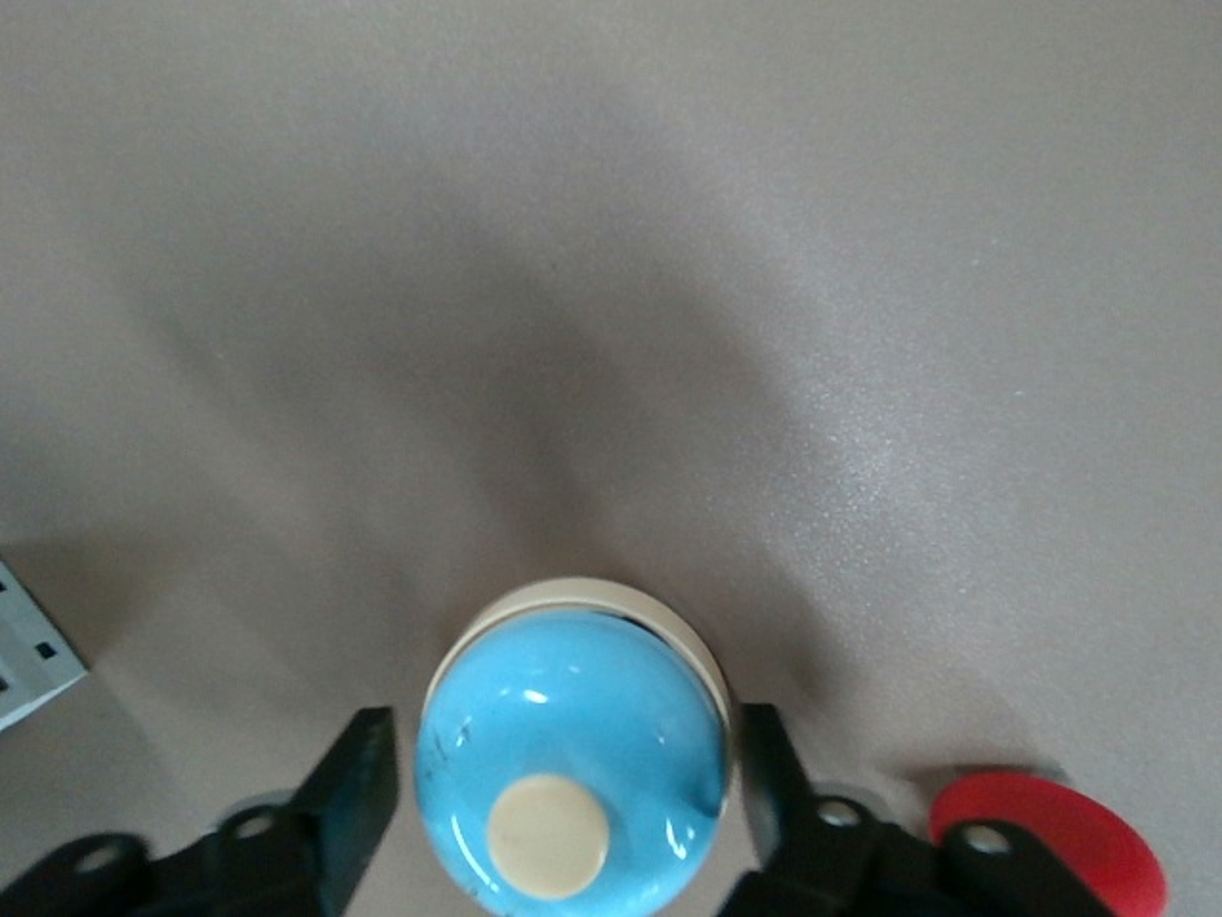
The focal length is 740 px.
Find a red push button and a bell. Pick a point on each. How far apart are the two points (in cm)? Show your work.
Red push button: at (1085, 835), depth ≈ 13.2 cm
Bell: at (573, 736), depth ≈ 12.1 cm
Difference in the image plane ≈ 9.4 cm
Depth difference = 13.2 - 12.1 = 1.1 cm
Total distance = √(difference in the image plane² + depth difference²) = √(9.4² + 1.1²) = 9.5 cm
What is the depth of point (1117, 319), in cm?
14.0
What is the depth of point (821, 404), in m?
0.14
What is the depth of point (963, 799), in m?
0.14
